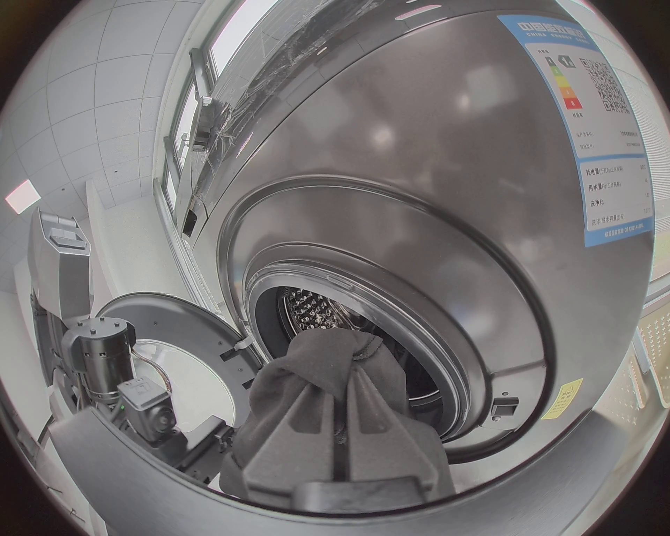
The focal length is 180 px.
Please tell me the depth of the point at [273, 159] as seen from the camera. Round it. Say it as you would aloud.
Eleven centimetres

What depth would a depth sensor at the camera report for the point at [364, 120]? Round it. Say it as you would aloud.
Seven centimetres

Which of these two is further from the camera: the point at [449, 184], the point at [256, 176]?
The point at [256, 176]

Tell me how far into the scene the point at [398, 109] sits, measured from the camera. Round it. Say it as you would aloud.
Six centimetres

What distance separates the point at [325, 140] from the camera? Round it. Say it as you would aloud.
Nine centimetres

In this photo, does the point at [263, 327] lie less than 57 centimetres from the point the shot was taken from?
Yes

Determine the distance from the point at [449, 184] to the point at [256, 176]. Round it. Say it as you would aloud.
Thirteen centimetres

